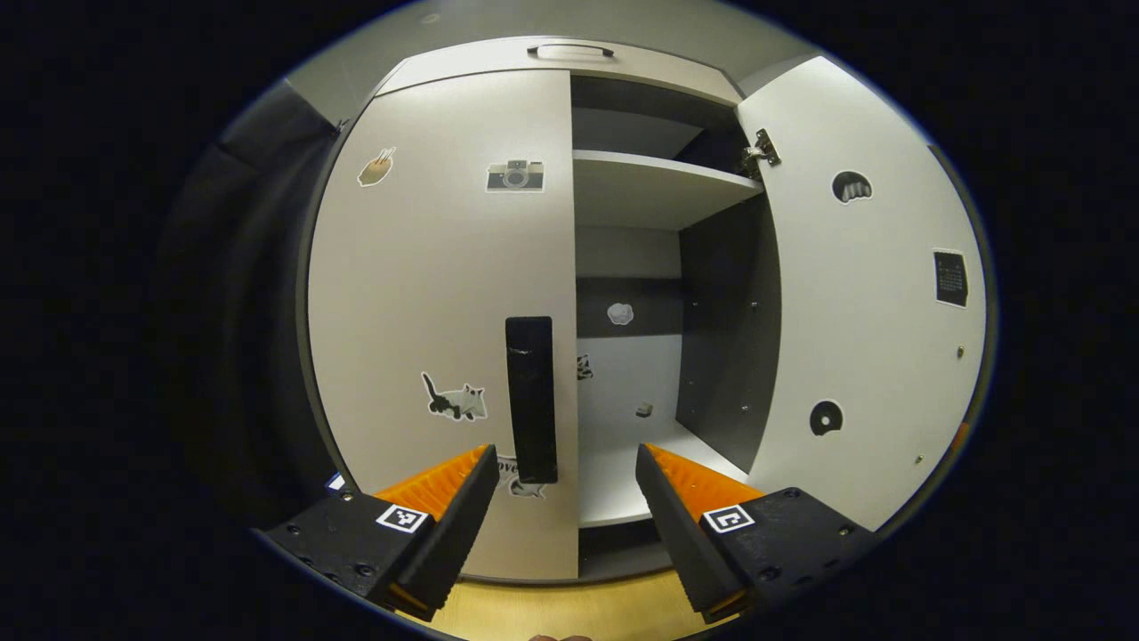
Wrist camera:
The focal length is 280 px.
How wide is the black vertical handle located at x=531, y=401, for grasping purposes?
1.1 inches.
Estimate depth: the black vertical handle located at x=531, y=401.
7.1 inches.
